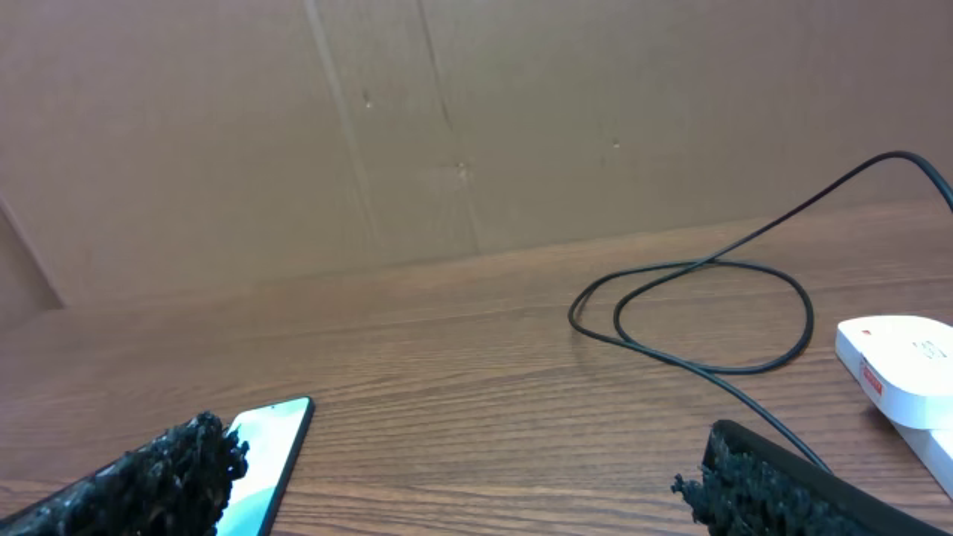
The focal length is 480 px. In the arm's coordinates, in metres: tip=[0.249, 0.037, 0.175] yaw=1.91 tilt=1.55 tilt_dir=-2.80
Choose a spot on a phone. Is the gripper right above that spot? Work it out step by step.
Phone: at (273, 425)
Going straight down, the gripper lands: below the image
Offset right in the image ≈ -0.218 m
Offset up in the image ≈ 0.240 m
Image right, in the arm's axes = (cos(yaw), sin(yaw)) = (cos(1.91), sin(1.91)) = (-0.333, 0.943)
Image up, in the arm's axes = (-sin(yaw), cos(yaw)) = (-0.943, -0.333)
Move = offset right * image right + offset up * image up = -0.218 * (-0.333, 0.943) + 0.240 * (-0.943, -0.333) = (-0.154, -0.285) m
Target = tip + move = (0.249, 0.037) + (-0.154, -0.285) = (0.095, -0.248) m
Length of the move = sqrt((-0.154)^2 + (-0.285)^2) = 0.324 m
Lined up (within 0.02 m)? 0.324 >= 0.02, so no
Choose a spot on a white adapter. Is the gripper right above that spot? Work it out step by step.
White adapter: at (895, 349)
Going straight down, the gripper lands: below the image
Offset right in the image ≈ 0.225 m
Offset up in the image ≈ 0.169 m
Image right, in the arm's axes = (cos(yaw), sin(yaw)) = (cos(1.91), sin(1.91)) = (-0.333, 0.943)
Image up, in the arm's axes = (-sin(yaw), cos(yaw)) = (-0.943, -0.333)
Move = offset right * image right + offset up * image up = 0.225 * (-0.333, 0.943) + 0.169 * (-0.943, -0.333) = (-0.234, 0.156) m
Target = tip + move = (0.249, 0.037) + (-0.234, 0.156) = (0.015, 0.193) m
Length of the move = sqrt((-0.234)^2 + 0.156^2) = 0.281 m
Lined up (within 0.02 m)? 0.281 >= 0.02, so no
